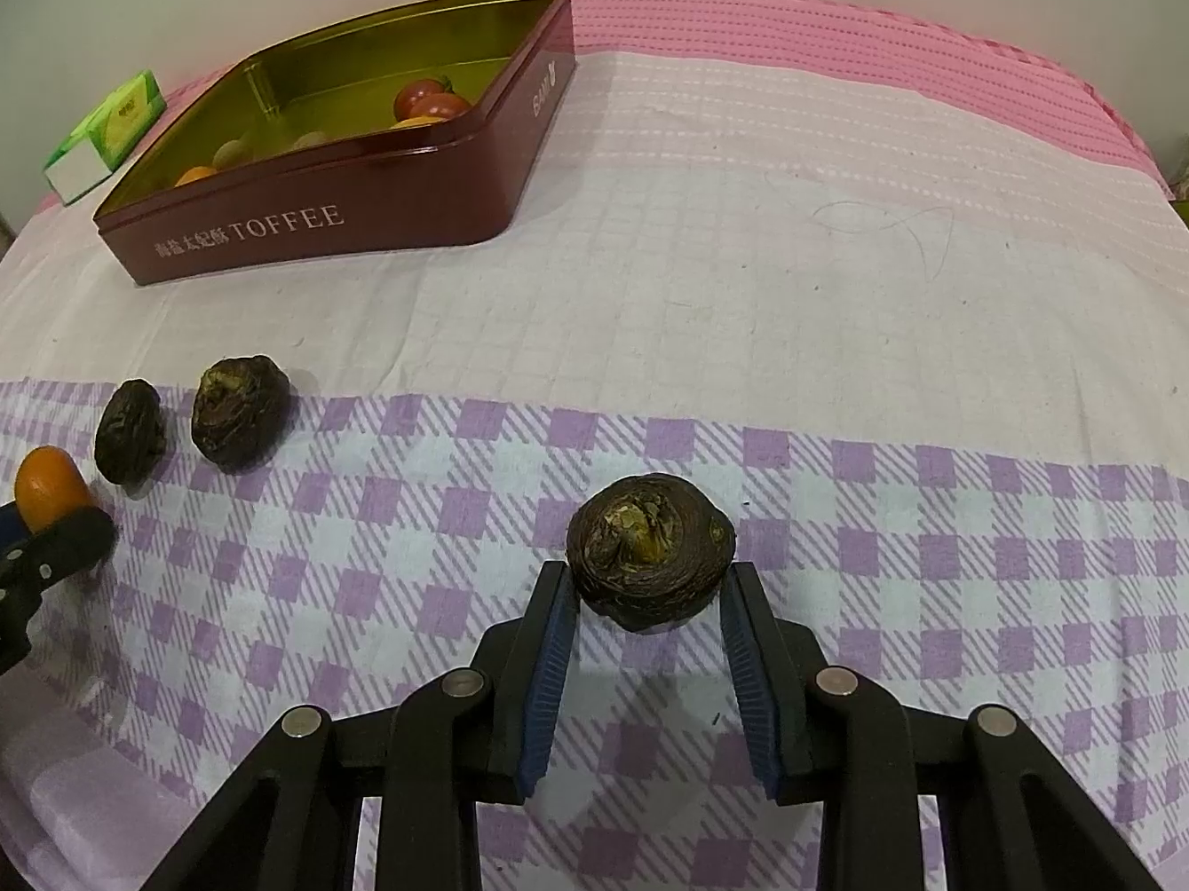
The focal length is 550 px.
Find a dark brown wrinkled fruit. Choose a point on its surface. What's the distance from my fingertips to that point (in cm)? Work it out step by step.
Where the fingertips would meet: pixel (651, 591), depth ≈ 12.9 cm
Dark brown wrinkled fruit: pixel (647, 544), depth ≈ 11.2 cm
Ahead = object depth - fingertip depth = 11.2 - 12.9 = -1.7 cm
Right of the fingertips ≈ -0.1 cm
Down from the fingertips ≈ -1.5 cm
Distance = sqrt(ahead^2 + right^2 + down^2) = sqrt((-1.7)^2 + (-0.1)^2 + (-1.5)^2) = 2.3 cm
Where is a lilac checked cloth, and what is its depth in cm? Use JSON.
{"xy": [1037, 568], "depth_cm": 12.8}
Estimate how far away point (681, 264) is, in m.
0.18
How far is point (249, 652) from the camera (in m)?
0.12
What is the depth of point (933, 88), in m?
0.26
